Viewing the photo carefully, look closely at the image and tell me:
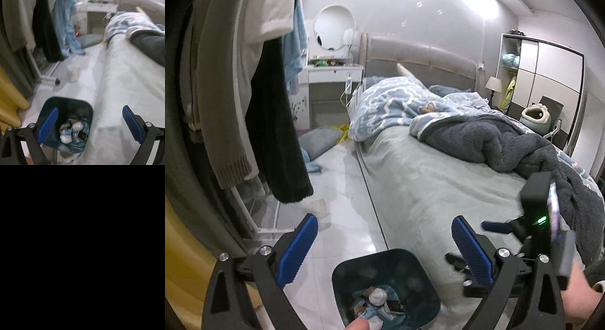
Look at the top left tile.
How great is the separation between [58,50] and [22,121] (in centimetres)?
65.6

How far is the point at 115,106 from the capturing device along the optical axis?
0.637 feet

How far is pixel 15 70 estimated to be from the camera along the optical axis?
19.59 inches

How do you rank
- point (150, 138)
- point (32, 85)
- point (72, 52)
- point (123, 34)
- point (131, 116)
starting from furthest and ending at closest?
point (72, 52) → point (32, 85) → point (123, 34) → point (131, 116) → point (150, 138)

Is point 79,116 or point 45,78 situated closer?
point 79,116

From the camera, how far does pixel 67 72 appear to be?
2.952 ft

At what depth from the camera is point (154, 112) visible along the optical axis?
152mm

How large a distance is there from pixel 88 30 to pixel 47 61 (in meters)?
1.228

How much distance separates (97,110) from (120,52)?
0.276 metres

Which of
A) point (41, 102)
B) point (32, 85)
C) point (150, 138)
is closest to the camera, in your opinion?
point (150, 138)

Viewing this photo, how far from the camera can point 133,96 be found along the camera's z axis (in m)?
0.196

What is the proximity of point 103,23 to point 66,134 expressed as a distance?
1755 mm

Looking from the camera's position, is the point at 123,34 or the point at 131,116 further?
the point at 123,34

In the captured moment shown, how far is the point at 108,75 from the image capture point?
0.296 m

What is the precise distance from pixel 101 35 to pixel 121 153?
153.3cm

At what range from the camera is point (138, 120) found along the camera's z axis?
7.1 centimetres

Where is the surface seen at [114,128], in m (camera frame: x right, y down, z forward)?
(0.065, 0.098, 0.157)

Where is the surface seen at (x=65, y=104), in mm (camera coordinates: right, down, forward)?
(-80, 102, 397)

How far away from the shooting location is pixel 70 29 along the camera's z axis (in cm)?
98.4

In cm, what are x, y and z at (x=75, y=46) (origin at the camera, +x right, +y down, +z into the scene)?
(-10.2, -48.8, 114.0)

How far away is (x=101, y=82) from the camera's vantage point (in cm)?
33.0

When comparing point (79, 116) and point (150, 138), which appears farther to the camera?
point (79, 116)

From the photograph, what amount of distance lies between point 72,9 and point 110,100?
39.62 inches
